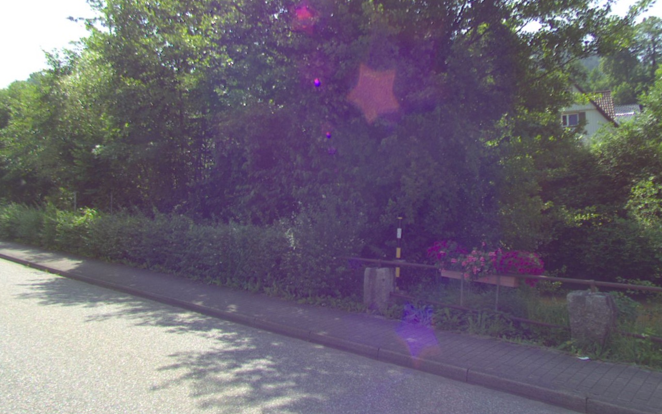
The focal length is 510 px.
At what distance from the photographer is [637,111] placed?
61.0 ft

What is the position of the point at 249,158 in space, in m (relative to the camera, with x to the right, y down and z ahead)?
(-1.90, -1.09, 11.92)

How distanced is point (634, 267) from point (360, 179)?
1280 cm

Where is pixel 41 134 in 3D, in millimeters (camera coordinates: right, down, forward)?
(-12517, -3059, 22241)

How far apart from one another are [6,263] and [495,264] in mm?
13211

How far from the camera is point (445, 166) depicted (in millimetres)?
9207

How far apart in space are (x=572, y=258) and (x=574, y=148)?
1087 centimetres

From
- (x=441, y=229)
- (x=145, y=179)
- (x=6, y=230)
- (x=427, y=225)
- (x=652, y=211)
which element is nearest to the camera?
(x=441, y=229)

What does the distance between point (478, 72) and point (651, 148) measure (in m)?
14.2

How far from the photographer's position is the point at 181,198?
15.6 m

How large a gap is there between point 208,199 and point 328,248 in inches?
280

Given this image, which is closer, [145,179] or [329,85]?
[329,85]

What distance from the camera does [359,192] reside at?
31.0 ft

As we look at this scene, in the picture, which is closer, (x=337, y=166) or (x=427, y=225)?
(x=427, y=225)

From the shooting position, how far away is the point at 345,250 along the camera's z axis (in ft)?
25.4

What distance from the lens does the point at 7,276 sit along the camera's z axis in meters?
11.0

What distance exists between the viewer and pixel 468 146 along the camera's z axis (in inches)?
344

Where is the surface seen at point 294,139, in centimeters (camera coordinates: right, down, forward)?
(-74, -134, 1044)

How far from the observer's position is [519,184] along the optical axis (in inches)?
427

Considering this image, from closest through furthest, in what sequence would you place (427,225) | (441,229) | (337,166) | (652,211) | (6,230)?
(441,229) < (427,225) < (337,166) < (652,211) < (6,230)

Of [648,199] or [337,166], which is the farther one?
[648,199]

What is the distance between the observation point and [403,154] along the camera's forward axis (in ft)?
30.2

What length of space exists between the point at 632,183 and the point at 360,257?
48.9 ft
